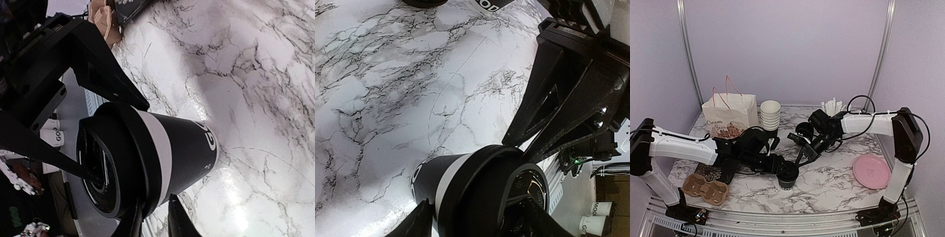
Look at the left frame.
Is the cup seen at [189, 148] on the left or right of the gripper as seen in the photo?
right

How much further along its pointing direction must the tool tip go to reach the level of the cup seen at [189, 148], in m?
0.035 m

